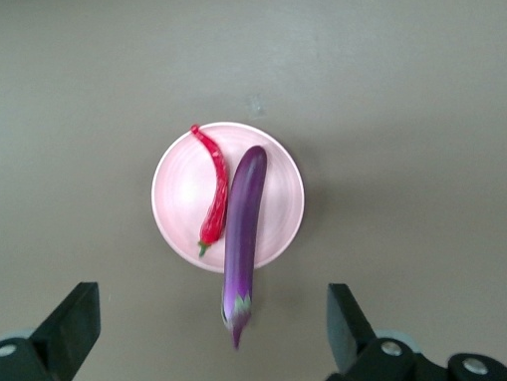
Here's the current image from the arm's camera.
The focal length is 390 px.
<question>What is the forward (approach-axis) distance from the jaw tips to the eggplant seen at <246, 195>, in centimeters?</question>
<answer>Approx. 31.1 cm</answer>
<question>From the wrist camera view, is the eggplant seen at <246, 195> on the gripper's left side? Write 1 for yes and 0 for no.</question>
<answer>0</answer>
